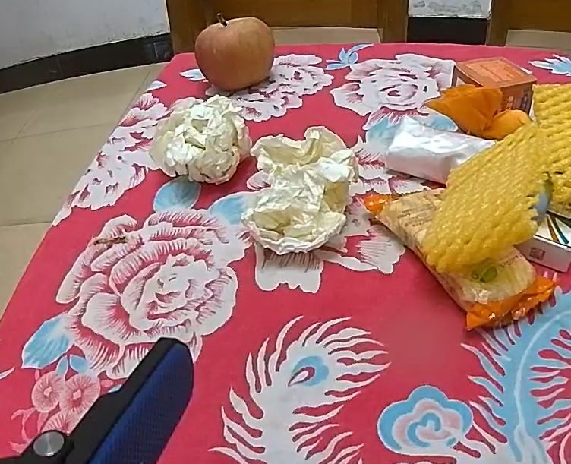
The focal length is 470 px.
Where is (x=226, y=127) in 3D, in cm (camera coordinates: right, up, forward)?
(-3.7, 6.2, 27.8)

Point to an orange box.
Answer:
(494, 80)

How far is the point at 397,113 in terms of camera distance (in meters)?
0.34

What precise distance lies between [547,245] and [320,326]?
12.2 cm

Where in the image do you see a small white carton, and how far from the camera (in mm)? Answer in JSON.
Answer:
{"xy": [559, 239], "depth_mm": 208}

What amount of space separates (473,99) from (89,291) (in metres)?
0.25

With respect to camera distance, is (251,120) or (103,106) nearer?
(251,120)

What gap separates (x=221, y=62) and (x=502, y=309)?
29.5 cm

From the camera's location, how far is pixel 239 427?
0.18 m

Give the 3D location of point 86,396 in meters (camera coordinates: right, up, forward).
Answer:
(-0.098, -0.076, 0.199)

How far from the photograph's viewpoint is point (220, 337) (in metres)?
0.22

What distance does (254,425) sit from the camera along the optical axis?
182mm

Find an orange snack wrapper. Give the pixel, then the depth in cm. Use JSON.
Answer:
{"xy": [494, 288], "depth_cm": 19.2}

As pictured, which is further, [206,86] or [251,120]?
[206,86]

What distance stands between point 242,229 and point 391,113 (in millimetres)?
159

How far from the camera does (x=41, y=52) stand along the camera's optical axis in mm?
1845

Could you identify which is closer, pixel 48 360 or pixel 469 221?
pixel 469 221

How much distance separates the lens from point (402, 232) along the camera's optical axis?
0.24 metres

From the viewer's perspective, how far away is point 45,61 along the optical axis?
1.88 metres

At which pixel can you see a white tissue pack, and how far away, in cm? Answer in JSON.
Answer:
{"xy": [433, 152], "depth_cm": 26.7}

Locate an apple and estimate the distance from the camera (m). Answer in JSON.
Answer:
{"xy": [234, 53], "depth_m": 0.367}

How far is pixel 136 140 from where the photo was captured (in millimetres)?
361
